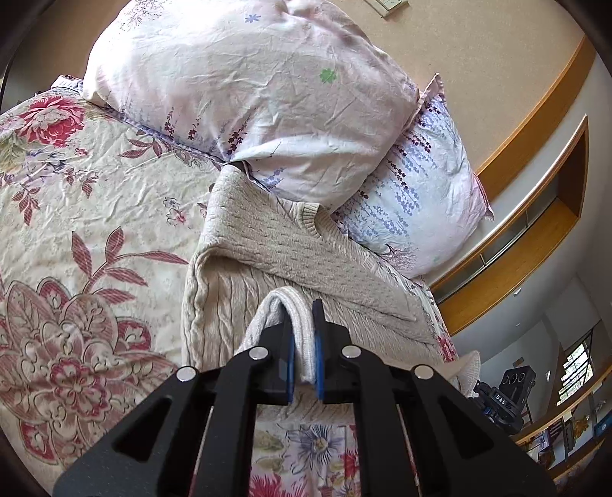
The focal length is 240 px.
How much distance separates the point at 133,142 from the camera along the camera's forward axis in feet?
0.701

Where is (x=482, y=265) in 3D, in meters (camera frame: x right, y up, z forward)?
(1.407, -0.130, 1.469)

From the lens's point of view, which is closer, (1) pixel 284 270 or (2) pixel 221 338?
(2) pixel 221 338

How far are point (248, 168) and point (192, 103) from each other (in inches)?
5.61

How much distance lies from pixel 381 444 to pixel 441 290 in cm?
192.8

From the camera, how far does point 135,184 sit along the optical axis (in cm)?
19.1

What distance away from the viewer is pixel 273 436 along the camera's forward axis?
126 millimetres

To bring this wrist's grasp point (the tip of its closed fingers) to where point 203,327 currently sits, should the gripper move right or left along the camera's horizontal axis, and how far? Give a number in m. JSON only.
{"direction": "left", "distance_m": 0.070}

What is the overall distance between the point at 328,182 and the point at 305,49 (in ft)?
0.692

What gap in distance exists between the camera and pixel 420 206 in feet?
1.499

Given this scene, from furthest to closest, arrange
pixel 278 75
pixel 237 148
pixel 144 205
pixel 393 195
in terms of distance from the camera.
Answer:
pixel 393 195, pixel 237 148, pixel 278 75, pixel 144 205

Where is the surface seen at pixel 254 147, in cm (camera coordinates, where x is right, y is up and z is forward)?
(-7.0, 14.1, 29.9)

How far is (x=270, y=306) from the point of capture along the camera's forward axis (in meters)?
0.120

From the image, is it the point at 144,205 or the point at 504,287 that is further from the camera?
the point at 504,287

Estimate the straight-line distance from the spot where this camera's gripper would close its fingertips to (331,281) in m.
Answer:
0.163

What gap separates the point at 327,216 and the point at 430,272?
2.195ft

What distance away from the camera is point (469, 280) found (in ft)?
5.080

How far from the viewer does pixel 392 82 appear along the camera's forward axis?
298mm

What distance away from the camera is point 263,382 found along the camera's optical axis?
0.068m

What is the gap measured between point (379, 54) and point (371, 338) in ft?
1.477

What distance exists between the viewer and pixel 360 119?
0.309 meters

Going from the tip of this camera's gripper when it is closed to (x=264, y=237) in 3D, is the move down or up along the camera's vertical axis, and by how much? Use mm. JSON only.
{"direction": "up", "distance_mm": 48}

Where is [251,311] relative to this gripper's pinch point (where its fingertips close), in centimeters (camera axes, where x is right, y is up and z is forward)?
(-4.5, -1.7, 5.7)

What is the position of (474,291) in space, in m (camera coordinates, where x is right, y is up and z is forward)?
(1.349, -0.334, 1.487)

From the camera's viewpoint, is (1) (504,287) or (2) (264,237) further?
(1) (504,287)

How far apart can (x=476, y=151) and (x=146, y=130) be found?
77.3cm

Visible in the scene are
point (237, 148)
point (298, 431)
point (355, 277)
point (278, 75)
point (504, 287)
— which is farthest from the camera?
point (504, 287)
